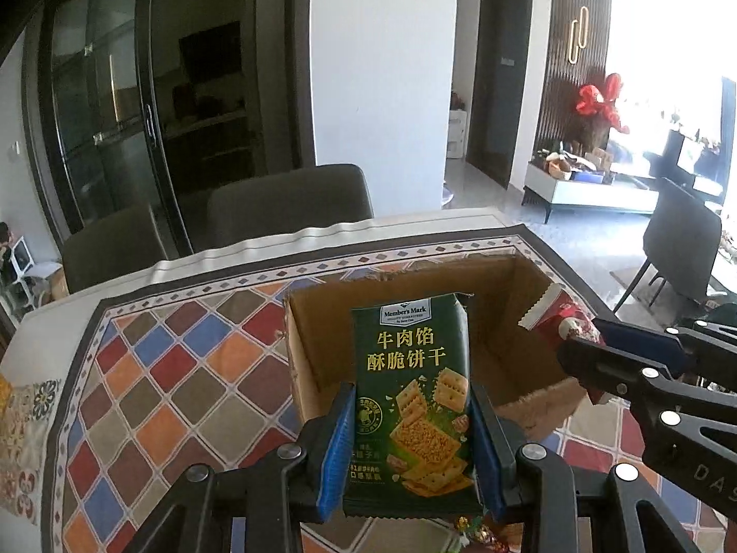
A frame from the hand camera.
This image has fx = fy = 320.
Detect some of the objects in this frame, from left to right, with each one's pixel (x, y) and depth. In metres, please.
dark gray chair: [324, 196]; 0.643 m
cardboard box: [522, 376]; 0.350 m

